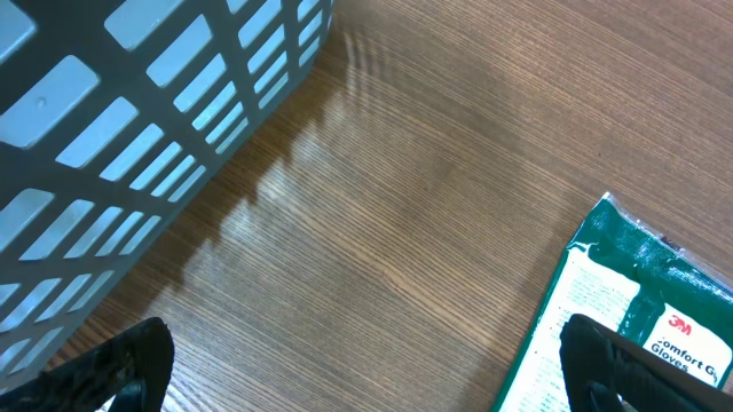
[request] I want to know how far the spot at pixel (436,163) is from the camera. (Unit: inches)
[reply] 10.8 inches
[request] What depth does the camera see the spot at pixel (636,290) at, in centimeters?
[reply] 25.5 centimeters
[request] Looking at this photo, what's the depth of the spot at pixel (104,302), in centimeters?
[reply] 23.8 centimeters
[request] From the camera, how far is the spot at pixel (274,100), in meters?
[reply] 0.237 meters
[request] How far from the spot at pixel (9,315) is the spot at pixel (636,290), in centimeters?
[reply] 34.4 centimeters
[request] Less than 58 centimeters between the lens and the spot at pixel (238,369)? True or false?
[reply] true
